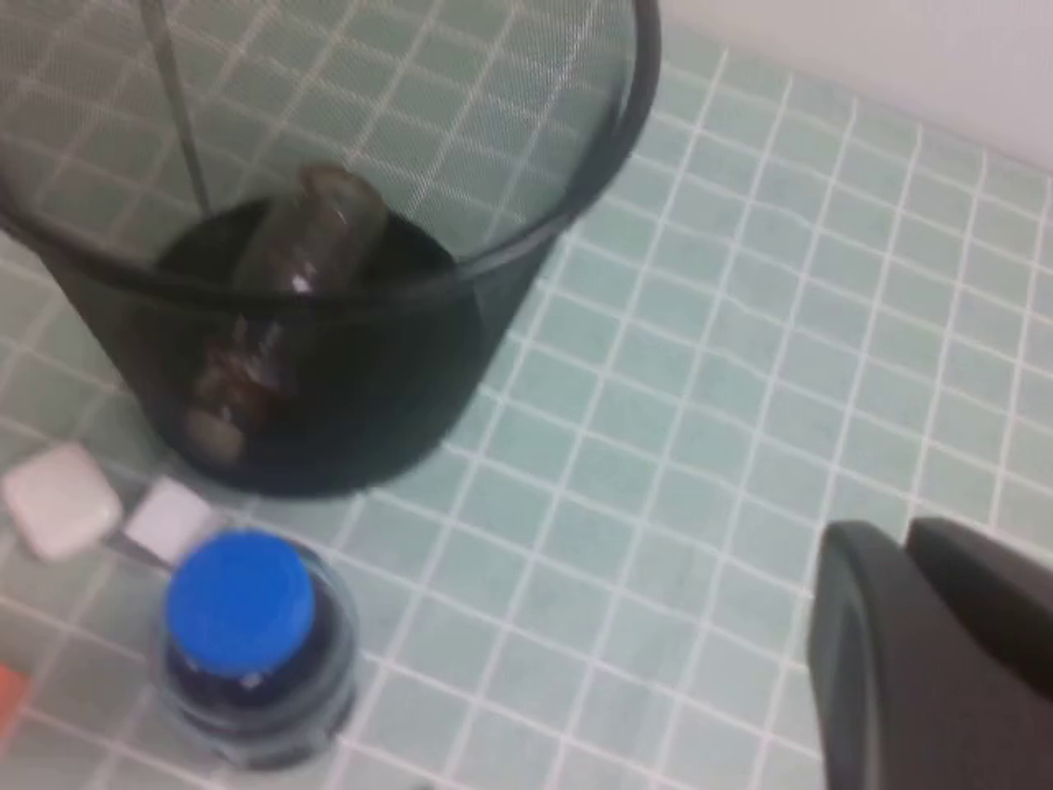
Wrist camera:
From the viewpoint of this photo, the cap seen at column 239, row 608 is 33.3 centimeters away.
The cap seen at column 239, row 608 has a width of 4.7 centimeters.
